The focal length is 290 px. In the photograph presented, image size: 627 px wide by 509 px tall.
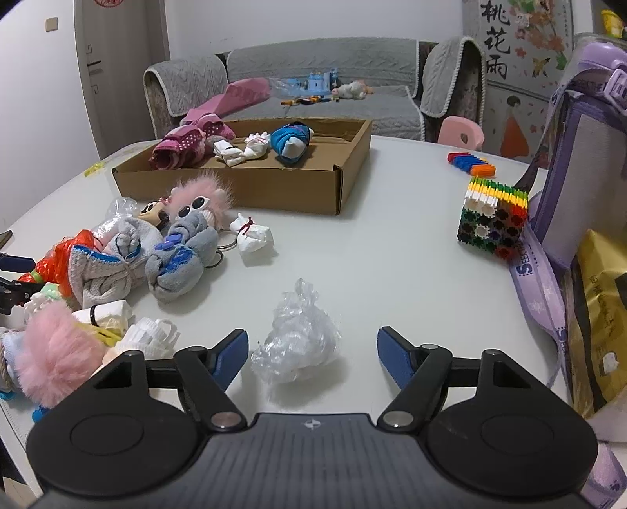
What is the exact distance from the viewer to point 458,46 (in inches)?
27.12

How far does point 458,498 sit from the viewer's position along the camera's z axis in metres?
0.032

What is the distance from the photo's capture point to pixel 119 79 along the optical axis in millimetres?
1304

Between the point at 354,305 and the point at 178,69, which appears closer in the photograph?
the point at 354,305

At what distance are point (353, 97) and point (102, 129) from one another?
151.0cm

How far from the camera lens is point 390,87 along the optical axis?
1.278 metres

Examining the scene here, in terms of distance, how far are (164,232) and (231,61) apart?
1802mm

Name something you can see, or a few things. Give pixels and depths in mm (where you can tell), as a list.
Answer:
- colourful block cube (491, 219): 192 mm
- purple bag (579, 165)
- crumpled clear plastic bag (297, 336)
- cardboard box (274, 183): 264 mm

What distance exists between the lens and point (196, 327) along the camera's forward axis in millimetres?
180

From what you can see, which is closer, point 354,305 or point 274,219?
point 354,305

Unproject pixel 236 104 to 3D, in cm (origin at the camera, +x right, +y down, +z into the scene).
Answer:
(-36.0, -76.8, 119.4)

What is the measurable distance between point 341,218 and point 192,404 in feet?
0.751

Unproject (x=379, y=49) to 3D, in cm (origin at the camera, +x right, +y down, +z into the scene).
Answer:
(36.2, -116.7, 122.1)

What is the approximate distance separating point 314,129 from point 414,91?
4.006 feet

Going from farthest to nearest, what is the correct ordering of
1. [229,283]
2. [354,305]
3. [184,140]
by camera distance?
[184,140] → [229,283] → [354,305]

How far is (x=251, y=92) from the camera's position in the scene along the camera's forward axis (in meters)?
1.196

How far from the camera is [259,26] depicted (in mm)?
1358

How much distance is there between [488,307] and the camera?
177mm
